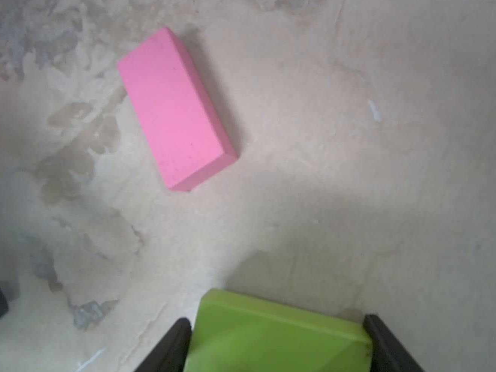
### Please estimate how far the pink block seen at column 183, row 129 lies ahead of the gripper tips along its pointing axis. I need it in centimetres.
4.0 centimeters

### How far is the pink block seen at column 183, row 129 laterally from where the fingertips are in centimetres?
4.0 centimeters left

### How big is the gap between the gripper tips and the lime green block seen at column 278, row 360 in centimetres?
1.2 centimeters

